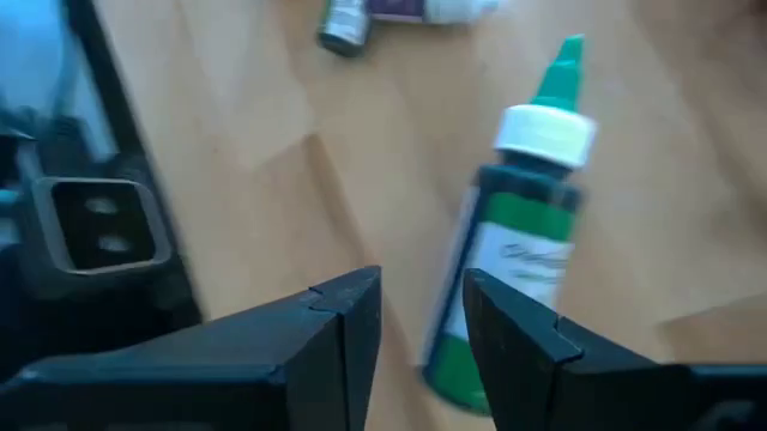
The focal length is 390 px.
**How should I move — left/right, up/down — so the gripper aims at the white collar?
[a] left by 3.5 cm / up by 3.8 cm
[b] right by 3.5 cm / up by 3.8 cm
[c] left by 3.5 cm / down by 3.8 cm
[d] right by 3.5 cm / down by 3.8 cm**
b

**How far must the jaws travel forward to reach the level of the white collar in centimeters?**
1.8 cm.

